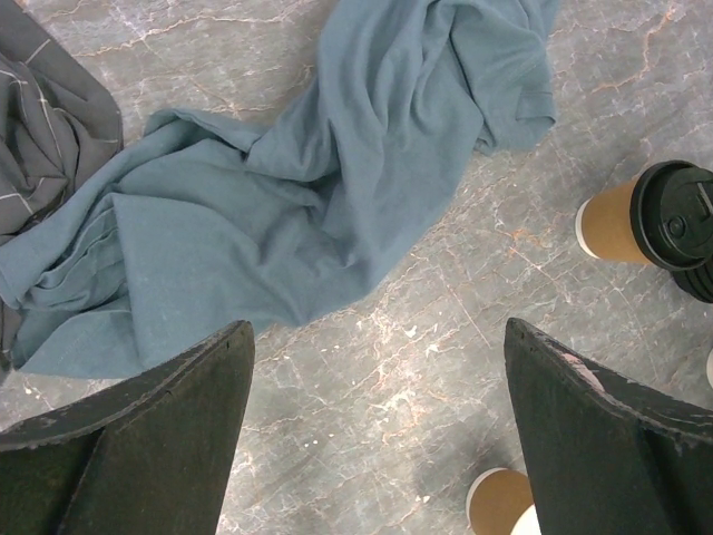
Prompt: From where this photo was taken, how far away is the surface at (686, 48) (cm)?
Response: around 49.3 centimetres

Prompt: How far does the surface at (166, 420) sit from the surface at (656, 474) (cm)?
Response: around 8.0 centimetres

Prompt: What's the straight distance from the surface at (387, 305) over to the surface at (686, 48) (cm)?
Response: around 43.2 centimetres

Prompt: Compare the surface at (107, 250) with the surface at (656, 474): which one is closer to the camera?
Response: the surface at (656, 474)

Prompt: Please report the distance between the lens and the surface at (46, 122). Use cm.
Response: around 32.3 centimetres

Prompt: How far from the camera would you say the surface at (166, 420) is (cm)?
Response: around 8.9 centimetres

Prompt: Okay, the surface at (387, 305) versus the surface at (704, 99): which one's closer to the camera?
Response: the surface at (387, 305)

